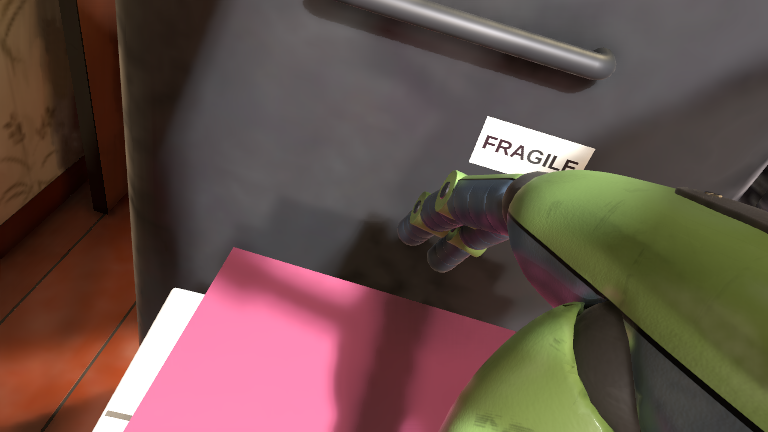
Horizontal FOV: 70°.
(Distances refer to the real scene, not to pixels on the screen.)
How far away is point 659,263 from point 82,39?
0.910 meters

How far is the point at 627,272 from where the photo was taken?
0.077 m

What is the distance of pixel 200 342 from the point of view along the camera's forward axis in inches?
7.82

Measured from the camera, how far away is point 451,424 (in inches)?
3.49

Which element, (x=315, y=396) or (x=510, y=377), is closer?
(x=510, y=377)

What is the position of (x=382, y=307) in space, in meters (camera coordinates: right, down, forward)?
(-0.001, 0.039, 0.232)

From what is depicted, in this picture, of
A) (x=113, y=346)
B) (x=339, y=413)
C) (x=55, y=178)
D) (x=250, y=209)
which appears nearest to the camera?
(x=339, y=413)

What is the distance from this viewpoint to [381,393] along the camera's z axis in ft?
0.658

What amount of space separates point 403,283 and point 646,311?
1.004 feet

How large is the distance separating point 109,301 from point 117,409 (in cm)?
74.9

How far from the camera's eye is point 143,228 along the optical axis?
389mm

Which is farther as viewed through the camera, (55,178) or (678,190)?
(55,178)

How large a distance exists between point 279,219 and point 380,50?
5.33 inches

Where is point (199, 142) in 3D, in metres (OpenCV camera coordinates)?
(-0.112, -0.045, 0.331)

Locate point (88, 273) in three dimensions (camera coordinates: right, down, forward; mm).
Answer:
(-486, 95, 897)

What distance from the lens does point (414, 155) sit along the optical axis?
0.312 meters

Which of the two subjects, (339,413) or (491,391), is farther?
(339,413)

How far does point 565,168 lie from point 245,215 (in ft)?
0.664

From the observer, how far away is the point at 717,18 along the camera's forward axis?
9.57 inches

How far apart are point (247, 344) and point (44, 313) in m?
0.780

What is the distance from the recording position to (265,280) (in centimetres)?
22.8

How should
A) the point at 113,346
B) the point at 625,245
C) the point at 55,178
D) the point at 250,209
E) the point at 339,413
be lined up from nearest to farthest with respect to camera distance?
the point at 625,245
the point at 339,413
the point at 250,209
the point at 113,346
the point at 55,178

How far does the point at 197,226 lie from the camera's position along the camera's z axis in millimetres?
374
